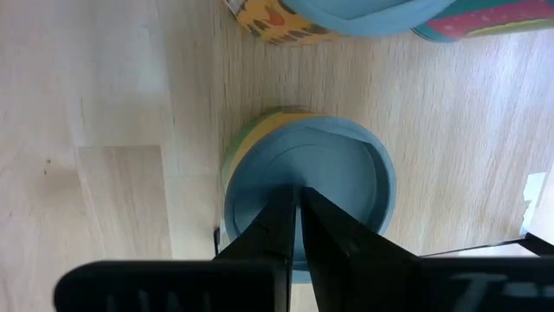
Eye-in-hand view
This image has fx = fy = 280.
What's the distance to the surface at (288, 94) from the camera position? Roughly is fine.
12 centimeters
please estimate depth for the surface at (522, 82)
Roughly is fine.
15 centimeters
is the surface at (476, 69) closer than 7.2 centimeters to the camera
Nope
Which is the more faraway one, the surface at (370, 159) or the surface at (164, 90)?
The surface at (164, 90)
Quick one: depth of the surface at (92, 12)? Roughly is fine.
13 centimeters
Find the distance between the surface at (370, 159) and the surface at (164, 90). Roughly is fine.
11 centimeters
